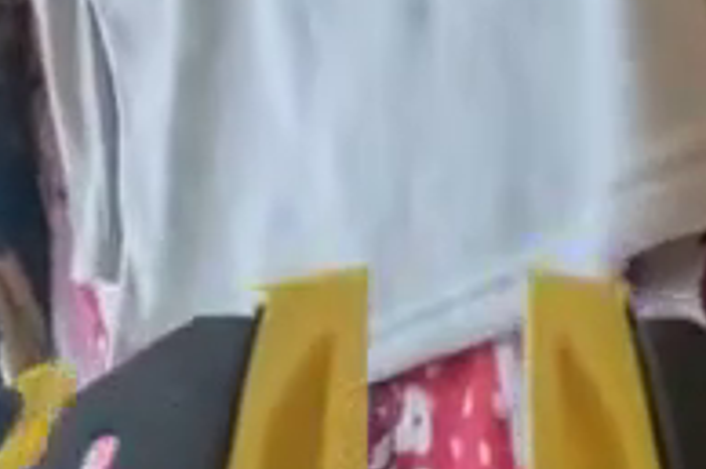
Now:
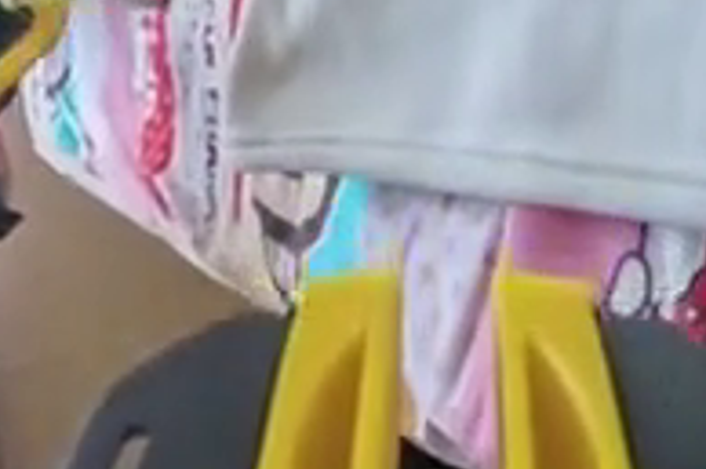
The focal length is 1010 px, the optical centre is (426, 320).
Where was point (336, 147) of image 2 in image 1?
hidden
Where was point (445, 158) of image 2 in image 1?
hidden
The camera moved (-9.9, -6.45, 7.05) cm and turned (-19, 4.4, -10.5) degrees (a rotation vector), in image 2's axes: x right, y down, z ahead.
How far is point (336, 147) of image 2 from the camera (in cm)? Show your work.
In image 1: hidden, so can't triangulate
Estimated depth ~ 32.3 cm
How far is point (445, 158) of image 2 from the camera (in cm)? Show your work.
In image 1: hidden, so can't triangulate
Estimated depth ~ 28.3 cm
